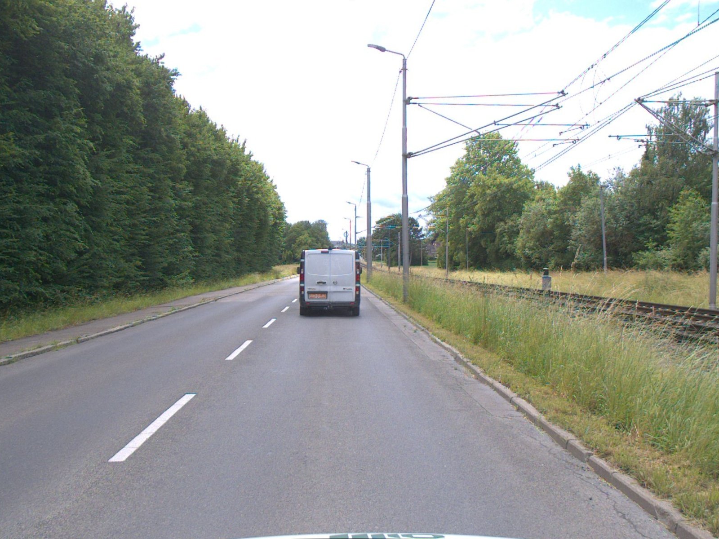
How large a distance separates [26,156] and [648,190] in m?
50.0

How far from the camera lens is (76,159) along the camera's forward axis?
23.4 meters

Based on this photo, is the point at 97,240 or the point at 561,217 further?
the point at 561,217

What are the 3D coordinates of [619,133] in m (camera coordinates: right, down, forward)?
(9.52, -4.75, 26.64)

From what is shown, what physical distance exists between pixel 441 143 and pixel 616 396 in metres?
19.9

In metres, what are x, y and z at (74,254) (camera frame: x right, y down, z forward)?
(-9.47, -0.49, 23.96)

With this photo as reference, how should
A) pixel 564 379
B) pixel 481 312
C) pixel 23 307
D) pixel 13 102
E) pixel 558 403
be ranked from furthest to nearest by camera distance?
pixel 23 307
pixel 13 102
pixel 481 312
pixel 564 379
pixel 558 403

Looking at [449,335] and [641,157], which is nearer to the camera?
[449,335]

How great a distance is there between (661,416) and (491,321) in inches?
252

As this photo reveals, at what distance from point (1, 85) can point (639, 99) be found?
71.5 feet

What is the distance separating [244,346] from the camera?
13363mm

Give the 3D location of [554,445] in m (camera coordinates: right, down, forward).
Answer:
(1.69, 1.46, 6.34)

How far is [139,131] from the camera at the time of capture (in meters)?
33.3

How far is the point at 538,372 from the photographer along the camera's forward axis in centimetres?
971

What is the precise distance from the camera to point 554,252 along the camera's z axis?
241ft

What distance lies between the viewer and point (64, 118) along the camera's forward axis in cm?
2303

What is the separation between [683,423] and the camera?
18.8 feet

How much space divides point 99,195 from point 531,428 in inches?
916

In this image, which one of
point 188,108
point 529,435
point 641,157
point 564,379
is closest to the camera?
point 529,435

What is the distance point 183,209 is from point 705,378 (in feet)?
133

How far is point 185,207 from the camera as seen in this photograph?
42942mm

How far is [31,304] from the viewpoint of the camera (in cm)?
2326

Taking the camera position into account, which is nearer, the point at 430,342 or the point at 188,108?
the point at 430,342
